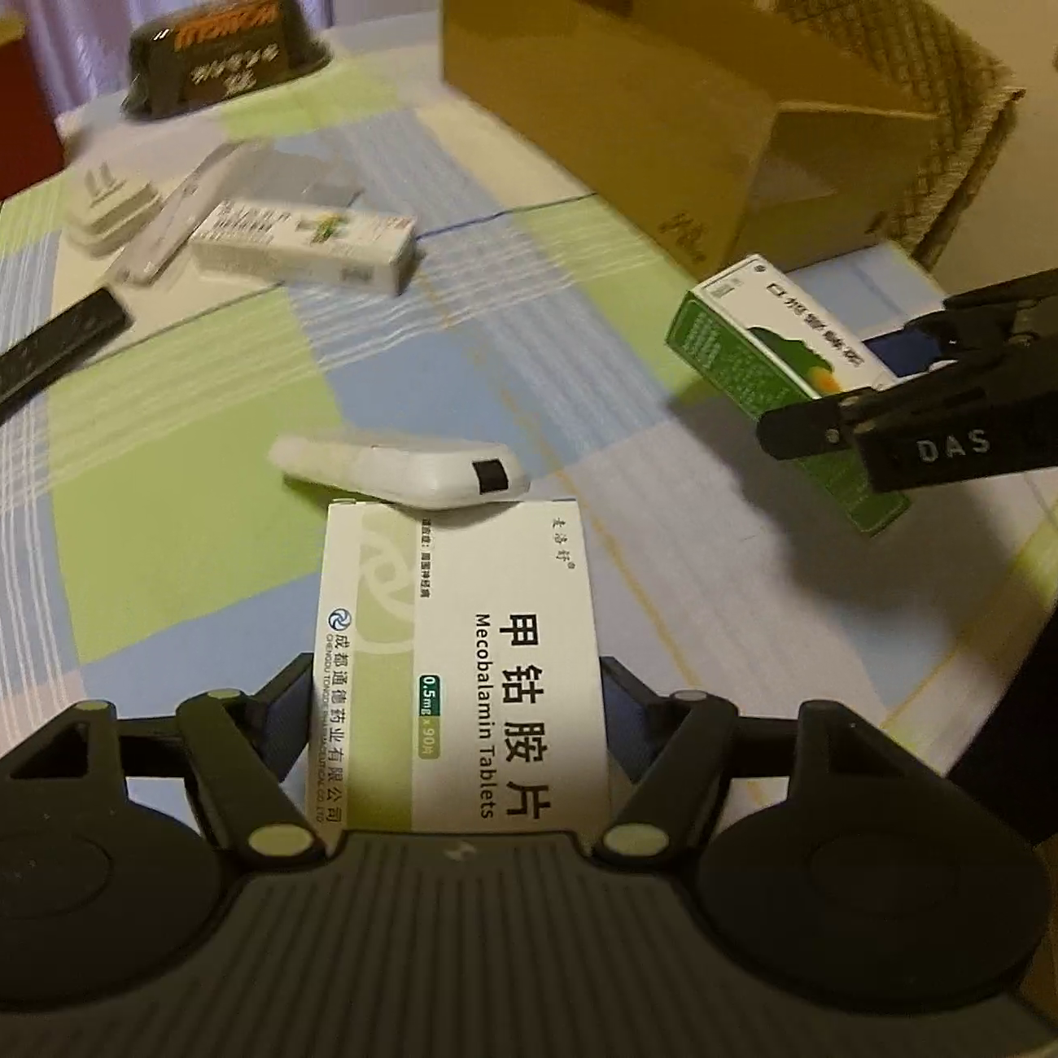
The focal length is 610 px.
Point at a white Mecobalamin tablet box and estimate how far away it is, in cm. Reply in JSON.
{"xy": [466, 652], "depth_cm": 14.0}
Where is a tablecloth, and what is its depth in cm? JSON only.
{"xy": [190, 554], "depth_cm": 23.0}
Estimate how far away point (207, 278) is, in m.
0.308
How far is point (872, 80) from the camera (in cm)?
27.0
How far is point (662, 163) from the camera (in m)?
0.284
